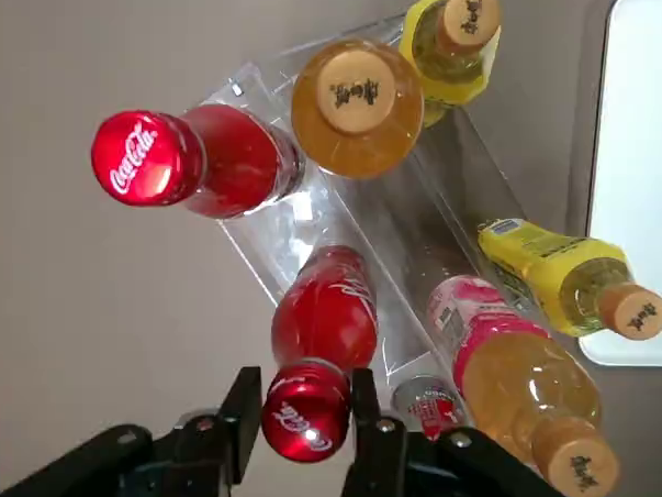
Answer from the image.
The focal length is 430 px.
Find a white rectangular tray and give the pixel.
(640,146)
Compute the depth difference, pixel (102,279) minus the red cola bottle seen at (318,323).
309 millimetres
